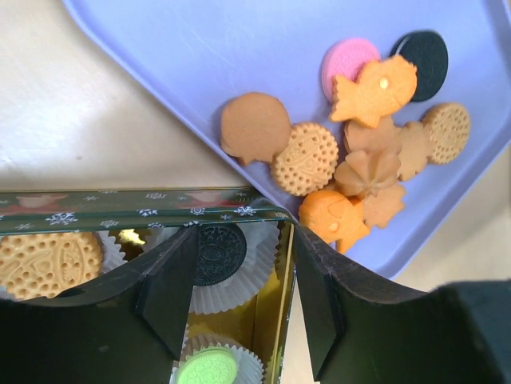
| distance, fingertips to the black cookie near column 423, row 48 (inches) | 7 |
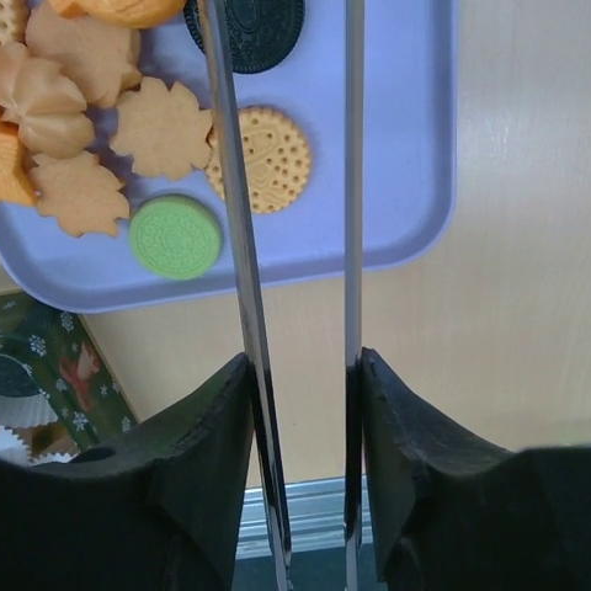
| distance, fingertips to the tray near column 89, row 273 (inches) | 6 |
